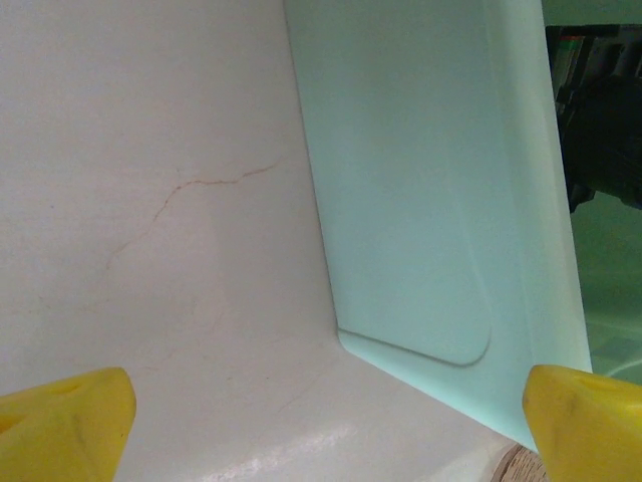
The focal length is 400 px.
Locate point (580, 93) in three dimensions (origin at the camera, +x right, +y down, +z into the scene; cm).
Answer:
(13.0, -7.3, 19.6)

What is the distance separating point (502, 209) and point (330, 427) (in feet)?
0.729

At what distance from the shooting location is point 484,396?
172 mm

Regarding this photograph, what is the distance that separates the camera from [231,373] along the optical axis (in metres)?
0.260

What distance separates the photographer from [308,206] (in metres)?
0.293

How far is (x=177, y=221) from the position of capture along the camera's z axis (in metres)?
0.247

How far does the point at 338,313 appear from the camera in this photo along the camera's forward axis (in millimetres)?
296

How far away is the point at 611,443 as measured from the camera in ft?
0.219

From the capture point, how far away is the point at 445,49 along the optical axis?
155 millimetres

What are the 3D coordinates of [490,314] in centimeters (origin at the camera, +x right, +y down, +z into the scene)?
(6.8, 3.0, 15.9)

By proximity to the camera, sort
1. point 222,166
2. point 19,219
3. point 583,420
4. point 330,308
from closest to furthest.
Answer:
point 583,420 → point 19,219 → point 222,166 → point 330,308

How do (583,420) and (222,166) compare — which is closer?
(583,420)

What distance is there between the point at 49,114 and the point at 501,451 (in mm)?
457

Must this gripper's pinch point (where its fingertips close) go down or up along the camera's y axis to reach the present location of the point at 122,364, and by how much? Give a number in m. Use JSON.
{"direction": "down", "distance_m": 0.037}

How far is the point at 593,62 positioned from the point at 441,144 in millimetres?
101

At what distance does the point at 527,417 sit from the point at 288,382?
0.209 m

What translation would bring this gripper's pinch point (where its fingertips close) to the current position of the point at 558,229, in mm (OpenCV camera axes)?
(73, -38, 29)

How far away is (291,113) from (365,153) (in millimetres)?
89

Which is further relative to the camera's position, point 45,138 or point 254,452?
point 254,452

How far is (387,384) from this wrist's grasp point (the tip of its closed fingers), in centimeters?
24.9

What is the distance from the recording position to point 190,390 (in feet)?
0.808

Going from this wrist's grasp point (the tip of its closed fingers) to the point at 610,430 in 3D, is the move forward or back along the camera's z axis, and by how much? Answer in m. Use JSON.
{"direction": "back", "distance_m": 0.027}

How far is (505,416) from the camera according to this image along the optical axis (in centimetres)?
16.2

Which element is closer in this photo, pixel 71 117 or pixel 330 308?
pixel 71 117

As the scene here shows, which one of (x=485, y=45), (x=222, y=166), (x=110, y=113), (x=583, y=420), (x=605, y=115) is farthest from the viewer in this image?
(x=222, y=166)

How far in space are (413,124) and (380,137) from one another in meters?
0.029

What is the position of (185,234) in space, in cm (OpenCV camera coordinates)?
(-8.6, -0.4, 24.9)
